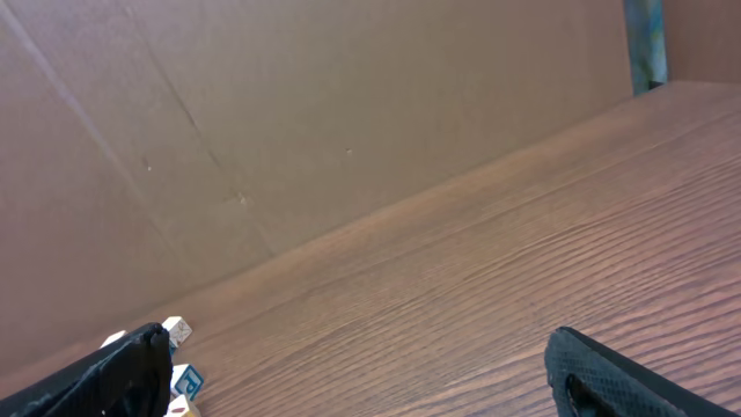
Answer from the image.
remaining TCP advance to the blue-faced cube at [186, 382]? Answer in a sentence. -> I'd say 21.5 centimetres.
What is the lateral distance, with direction, from the gripper tips to the blue-faced cube at [186, 382]? Tell me briefly. -> About 19.7 centimetres to the left, I think.
In the wrist cam view, is the blue-faced cube at [186, 382] up or down from where the gripper points, and by how much? Tell me briefly. -> Looks like 27.0 centimetres down.
